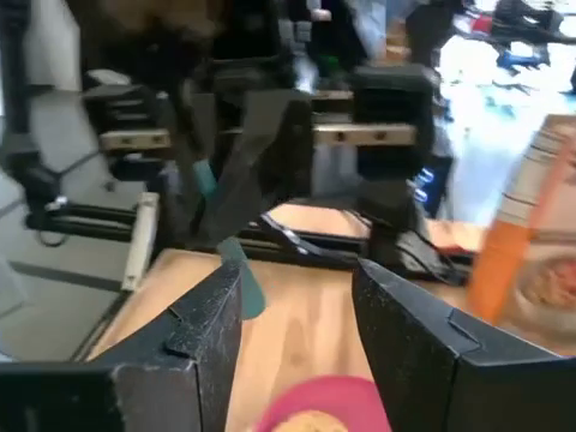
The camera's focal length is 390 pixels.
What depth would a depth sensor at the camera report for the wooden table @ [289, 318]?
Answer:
54.9cm.
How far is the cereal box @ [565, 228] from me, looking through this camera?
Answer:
41.5cm.
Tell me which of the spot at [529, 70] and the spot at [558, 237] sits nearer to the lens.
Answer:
The spot at [558, 237].
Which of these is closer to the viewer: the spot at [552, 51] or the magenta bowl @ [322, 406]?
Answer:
The magenta bowl @ [322, 406].
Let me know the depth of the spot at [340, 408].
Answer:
40.9cm.
